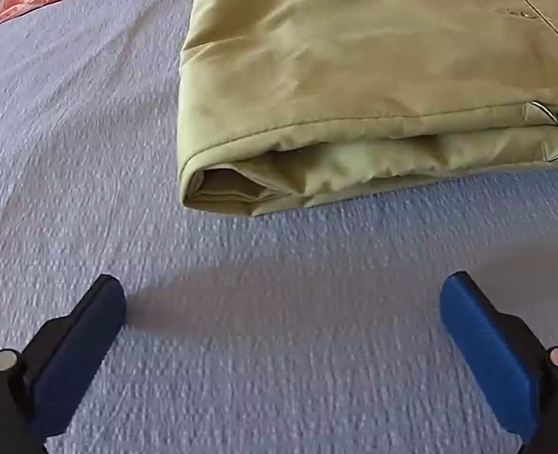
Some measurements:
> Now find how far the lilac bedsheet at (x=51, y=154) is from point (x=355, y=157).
About 0.138 metres
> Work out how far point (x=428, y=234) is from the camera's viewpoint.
About 0.142 metres
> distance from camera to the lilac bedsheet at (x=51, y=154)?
About 0.156 metres
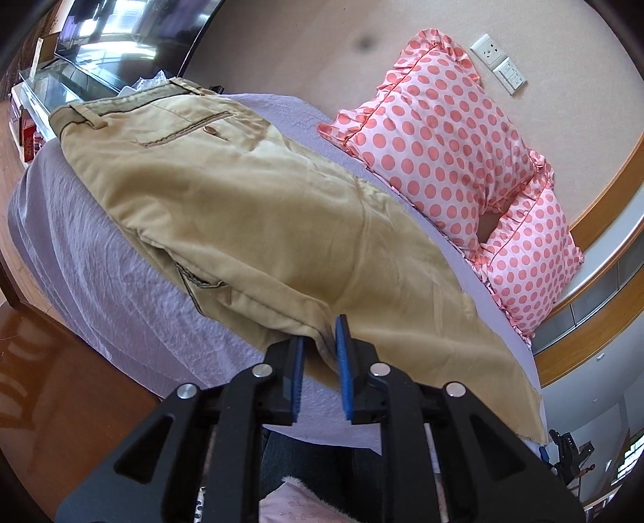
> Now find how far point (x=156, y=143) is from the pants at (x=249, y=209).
About 0.079 metres
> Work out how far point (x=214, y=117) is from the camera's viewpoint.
About 0.173 metres
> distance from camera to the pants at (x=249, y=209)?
About 0.116 metres
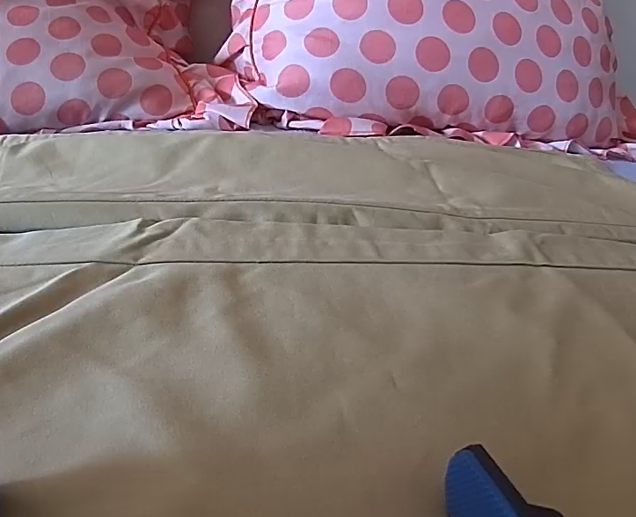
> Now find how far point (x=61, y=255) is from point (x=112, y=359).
About 0.070 metres
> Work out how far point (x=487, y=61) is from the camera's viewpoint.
About 0.391 metres
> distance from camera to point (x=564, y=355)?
About 0.157 metres
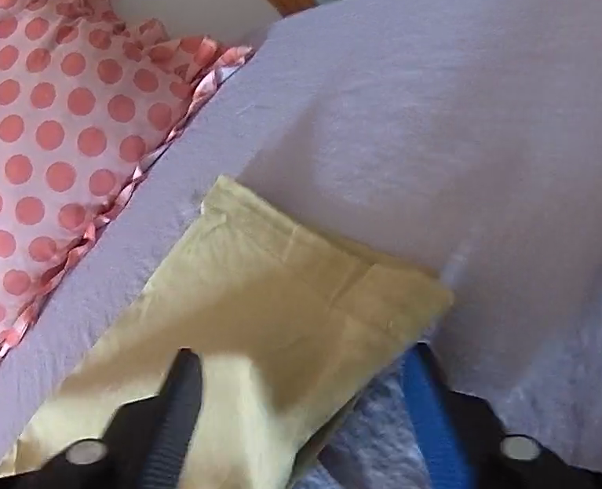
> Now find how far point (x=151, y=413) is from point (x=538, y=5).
About 0.222 metres
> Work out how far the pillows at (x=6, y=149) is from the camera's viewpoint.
About 0.371 metres
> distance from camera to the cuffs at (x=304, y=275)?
About 0.170 metres
